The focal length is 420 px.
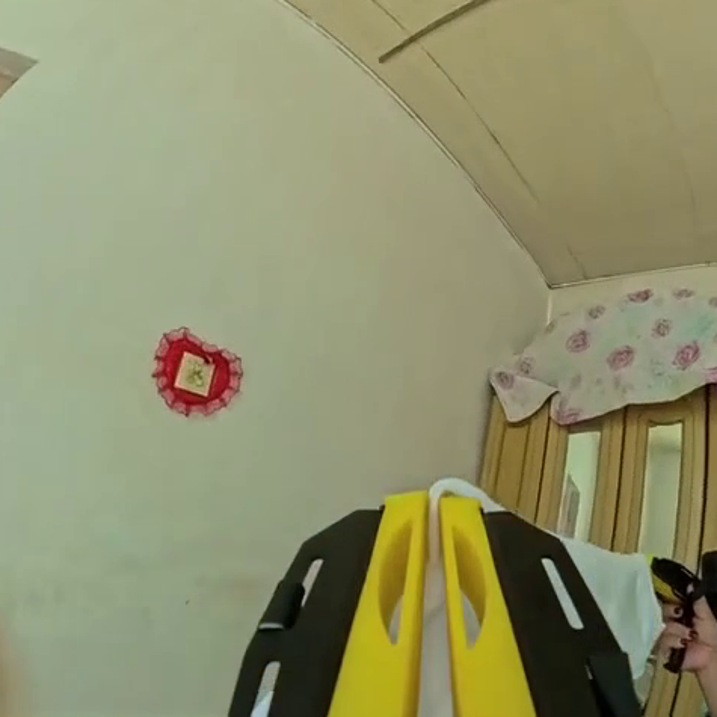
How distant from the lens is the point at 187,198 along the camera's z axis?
147.8 centimetres

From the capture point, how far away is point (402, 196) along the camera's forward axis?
2.302 metres

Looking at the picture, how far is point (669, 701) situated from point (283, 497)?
1912 mm

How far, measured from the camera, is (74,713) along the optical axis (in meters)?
0.840

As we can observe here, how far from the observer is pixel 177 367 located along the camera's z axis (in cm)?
136.5

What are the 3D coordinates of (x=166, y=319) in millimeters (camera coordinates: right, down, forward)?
(-621, -159, 1366)

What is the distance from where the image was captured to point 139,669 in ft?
3.364

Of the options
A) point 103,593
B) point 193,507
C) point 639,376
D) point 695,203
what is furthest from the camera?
point 695,203

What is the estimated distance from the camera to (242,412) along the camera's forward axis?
4.897 ft

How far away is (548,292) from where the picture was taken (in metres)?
3.526

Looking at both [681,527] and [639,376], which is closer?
[681,527]

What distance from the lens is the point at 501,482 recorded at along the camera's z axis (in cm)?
229.1

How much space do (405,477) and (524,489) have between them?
2.373 feet

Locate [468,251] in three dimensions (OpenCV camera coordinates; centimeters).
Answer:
(67.2, -71.1, 270.5)

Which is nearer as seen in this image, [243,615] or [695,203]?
[243,615]

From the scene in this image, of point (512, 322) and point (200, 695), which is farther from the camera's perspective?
point (512, 322)

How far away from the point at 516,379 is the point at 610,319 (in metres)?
0.668

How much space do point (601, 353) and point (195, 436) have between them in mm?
2020

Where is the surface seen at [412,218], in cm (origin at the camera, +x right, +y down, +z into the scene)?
(27.2, -78.3, 234.8)

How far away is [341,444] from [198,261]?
91.0cm

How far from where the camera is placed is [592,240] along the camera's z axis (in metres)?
2.923

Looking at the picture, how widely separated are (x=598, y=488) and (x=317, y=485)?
1380 mm

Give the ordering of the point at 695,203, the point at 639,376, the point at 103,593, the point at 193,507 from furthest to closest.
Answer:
1. the point at 695,203
2. the point at 639,376
3. the point at 193,507
4. the point at 103,593
